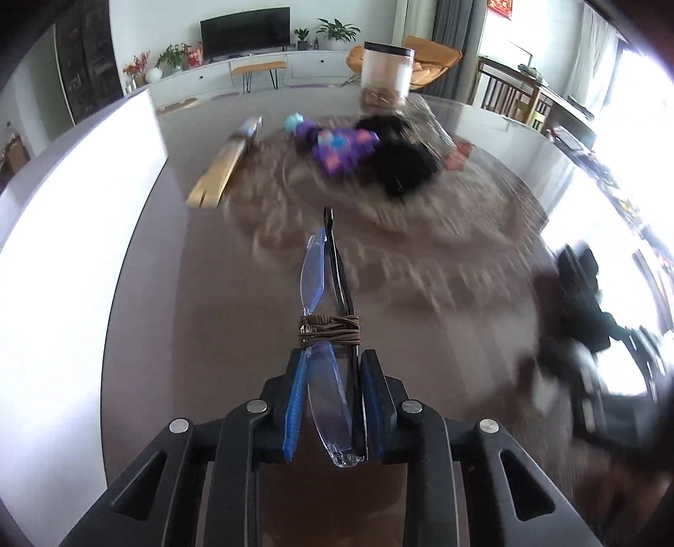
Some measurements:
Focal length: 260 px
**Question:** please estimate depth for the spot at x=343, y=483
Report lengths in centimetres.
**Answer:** About 10.9 cm from the camera.

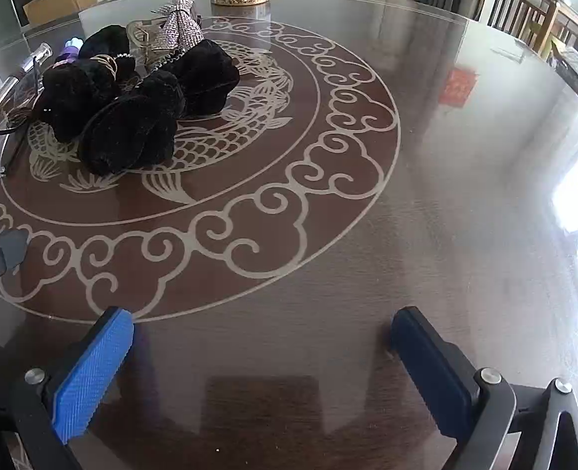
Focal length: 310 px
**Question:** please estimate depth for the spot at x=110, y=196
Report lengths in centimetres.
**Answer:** About 14.0 cm from the camera.

